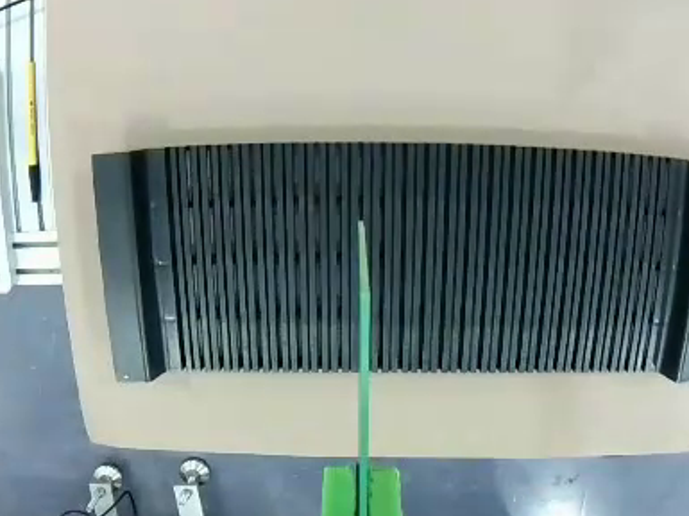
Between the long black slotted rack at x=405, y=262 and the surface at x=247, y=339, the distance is 13.7 cm.
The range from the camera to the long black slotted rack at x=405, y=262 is 47.9 cm.
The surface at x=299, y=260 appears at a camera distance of 48.1 cm.
